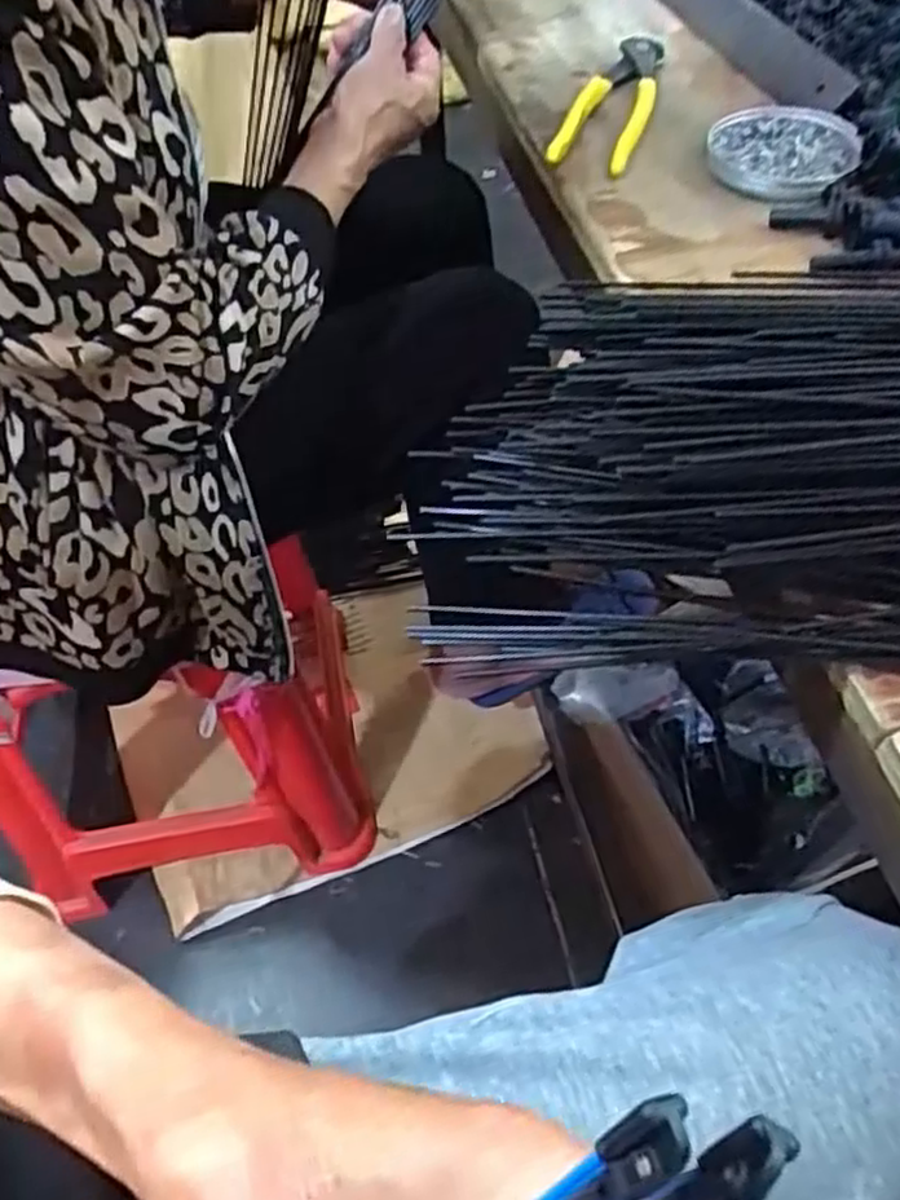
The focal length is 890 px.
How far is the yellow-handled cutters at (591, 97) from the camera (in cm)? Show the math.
Endpoints: (624, 39), (560, 164)
True size ≈ 9.4 cm
Size in the image = √((624 − 560)² + (164 − 39)²) = 140 px
Depth = focal length × true size ÷ size in the image = 890 × 9.4 ÷ 140 = 59.8 cm
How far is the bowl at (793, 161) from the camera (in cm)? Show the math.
Endpoints: (705, 147), (860, 162)
True size ≈ 9.5 cm
Size in the image = √((860 − 705)² + (162 − 147)²) = 156 px
Depth = focal length × true size ÷ size in the image = 890 × 9.5 ÷ 156 = 54.2 cm
